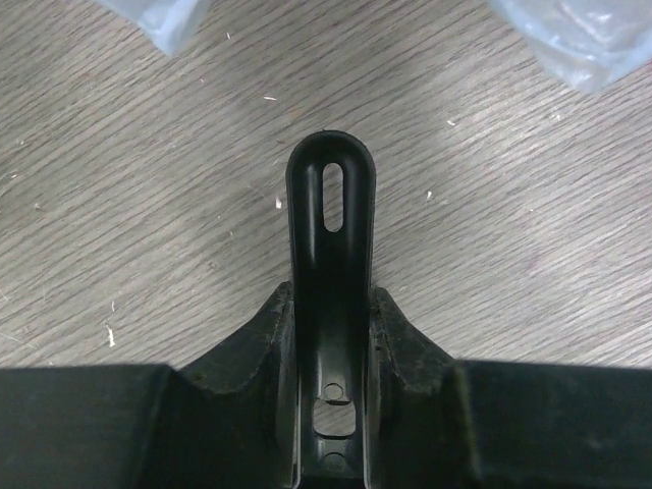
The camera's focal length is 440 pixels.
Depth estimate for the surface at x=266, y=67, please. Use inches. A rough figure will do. 5
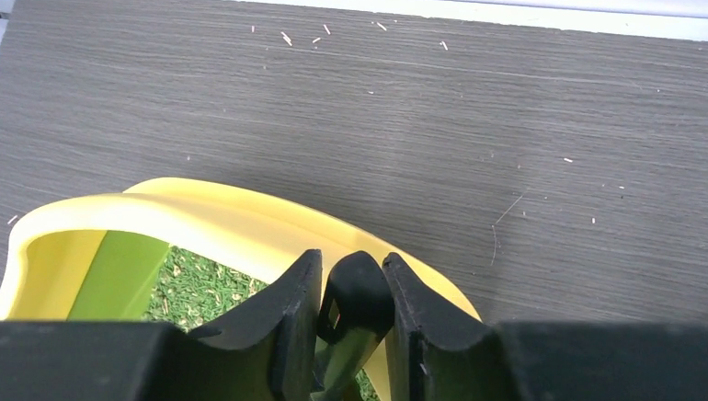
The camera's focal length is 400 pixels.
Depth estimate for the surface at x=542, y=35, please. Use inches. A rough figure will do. 12
